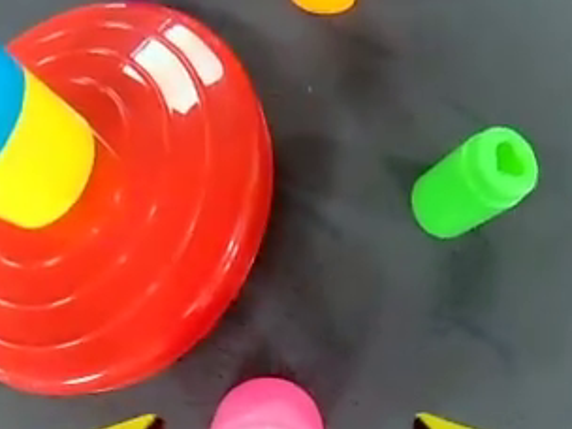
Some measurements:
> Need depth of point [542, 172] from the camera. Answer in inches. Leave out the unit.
6
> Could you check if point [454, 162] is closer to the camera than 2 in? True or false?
False
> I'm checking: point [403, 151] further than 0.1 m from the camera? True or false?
True
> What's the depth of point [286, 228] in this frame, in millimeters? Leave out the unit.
149
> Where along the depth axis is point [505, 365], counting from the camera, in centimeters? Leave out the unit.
14
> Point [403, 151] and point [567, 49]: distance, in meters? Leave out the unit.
0.14
